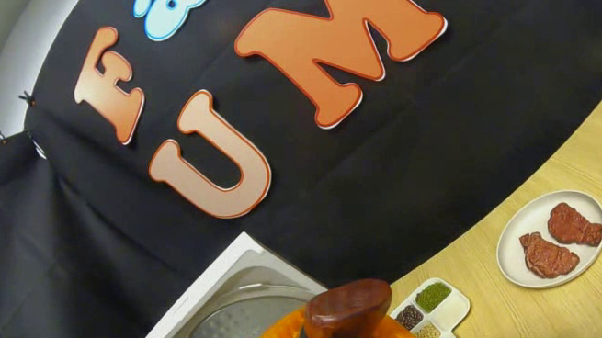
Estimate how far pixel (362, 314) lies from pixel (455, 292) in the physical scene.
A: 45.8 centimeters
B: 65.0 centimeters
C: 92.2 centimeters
A
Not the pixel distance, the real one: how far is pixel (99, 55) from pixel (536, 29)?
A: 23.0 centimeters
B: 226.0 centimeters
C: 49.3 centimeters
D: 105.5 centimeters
D
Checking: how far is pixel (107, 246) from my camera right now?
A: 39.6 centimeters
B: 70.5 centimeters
B
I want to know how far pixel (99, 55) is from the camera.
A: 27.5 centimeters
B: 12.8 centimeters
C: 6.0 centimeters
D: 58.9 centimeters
D
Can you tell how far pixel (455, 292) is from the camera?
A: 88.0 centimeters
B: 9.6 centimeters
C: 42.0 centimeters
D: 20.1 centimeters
C
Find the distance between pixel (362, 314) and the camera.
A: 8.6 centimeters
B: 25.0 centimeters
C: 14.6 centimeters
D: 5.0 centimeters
A
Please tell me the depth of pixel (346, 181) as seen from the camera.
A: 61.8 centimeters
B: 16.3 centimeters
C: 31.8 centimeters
A
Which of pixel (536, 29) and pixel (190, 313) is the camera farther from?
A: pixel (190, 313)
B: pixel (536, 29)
B
